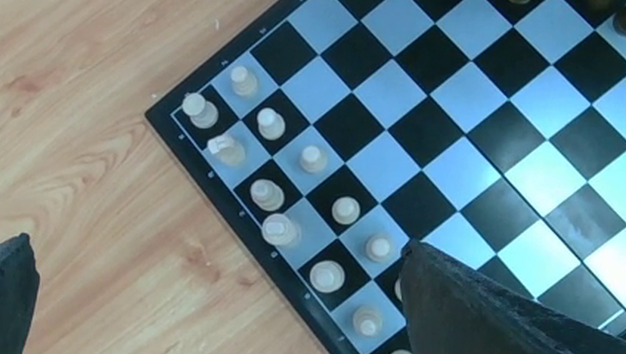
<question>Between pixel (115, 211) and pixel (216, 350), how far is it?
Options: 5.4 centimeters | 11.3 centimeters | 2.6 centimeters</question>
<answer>11.3 centimeters</answer>
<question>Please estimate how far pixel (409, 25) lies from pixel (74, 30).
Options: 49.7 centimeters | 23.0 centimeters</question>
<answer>23.0 centimeters</answer>
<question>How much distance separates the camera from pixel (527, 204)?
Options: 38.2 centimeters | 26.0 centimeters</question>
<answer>38.2 centimeters</answer>
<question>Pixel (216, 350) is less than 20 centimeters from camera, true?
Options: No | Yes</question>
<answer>No</answer>
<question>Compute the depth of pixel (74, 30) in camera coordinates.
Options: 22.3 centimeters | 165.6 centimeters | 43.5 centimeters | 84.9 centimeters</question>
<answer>43.5 centimeters</answer>
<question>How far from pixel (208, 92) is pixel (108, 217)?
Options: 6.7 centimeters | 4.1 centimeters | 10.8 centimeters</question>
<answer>10.8 centimeters</answer>
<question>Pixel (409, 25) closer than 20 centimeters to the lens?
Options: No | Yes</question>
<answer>No</answer>
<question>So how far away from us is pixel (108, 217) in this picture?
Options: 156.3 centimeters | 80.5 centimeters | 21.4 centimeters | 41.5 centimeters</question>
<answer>41.5 centimeters</answer>
